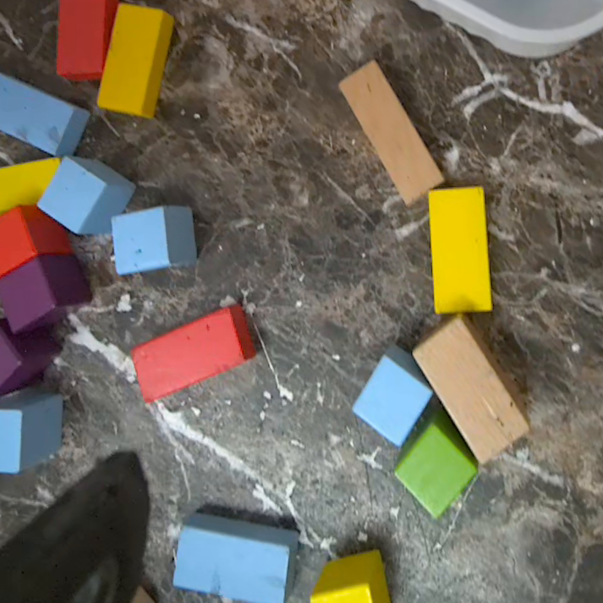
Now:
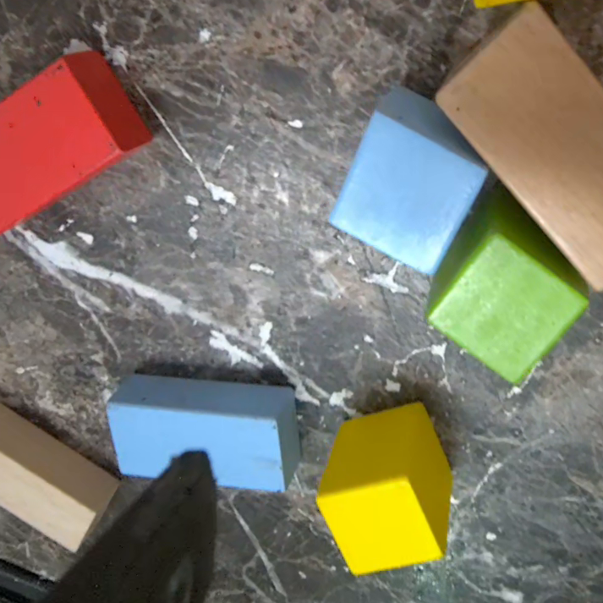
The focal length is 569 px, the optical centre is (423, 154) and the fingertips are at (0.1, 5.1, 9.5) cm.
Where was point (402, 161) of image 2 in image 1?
[392, 380]
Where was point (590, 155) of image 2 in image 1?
[480, 389]
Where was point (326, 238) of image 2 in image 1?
[339, 427]
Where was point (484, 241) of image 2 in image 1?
[427, 430]
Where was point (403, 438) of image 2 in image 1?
[366, 566]
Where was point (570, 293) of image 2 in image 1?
[468, 463]
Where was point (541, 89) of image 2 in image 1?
[461, 354]
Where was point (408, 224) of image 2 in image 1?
[391, 415]
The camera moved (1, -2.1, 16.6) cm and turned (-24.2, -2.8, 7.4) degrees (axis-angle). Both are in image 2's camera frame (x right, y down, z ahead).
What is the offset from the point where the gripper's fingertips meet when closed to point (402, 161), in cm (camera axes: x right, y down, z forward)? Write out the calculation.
Match in image 1: (392, 380)
Lens distortion: small, but non-square pixels can throw off triangulation
Depth by eye ≈ 13.2 cm
Right of the camera = (x - centre x) * depth / focal length = (402 - 423) * 13.2 / 569 = -0.5 cm
Down from the camera = (y - centre y) * depth / focal length = (161 - 154) * 13.2 / 569 = 0.2 cm
From the fingertips = (right, down, depth) - fingertips = (-0.5, 0.2, 13.2) - (0.1, 5.1, 9.5) = (-0.6, -4.9, 3.7) cm
Is that point where the fingertips would close? no
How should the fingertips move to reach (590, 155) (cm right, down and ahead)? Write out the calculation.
Match in image 1: (480, 389)
Lens distortion: small
Corrected for the turn = (480, 389) rotated by (24.2, 2.8, -7.4) degrees = (516, 128)
Shift in x = 516 - 590 = -74 px
Pixels from centre = 516 - 423 = 93 px
Depth = (focal length * move right - pixels from centre * move ahead) / shift = (569 * 1 - 93 * 16.6) / (-74) = (569 - 1543.8) / (-74) = -974.8 / (-74) = 13.2 cm
Right of the camera = (x - centre x) * depth / focal length = (590 - 423) * 13.2 / 569 = 3.9 cm
Down from the camera = (y - centre y) * depth / focal length = (155 - 154) * 13.2 / 569 = 0.0 cm
From the fingertips = (right, down, depth) - fingertips = (3.9, 0.0, 13.2) - (0.1, 5.1, 9.5) = (3.8, -5.1, 3.7) cm
Is that point where the fingertips would close? no
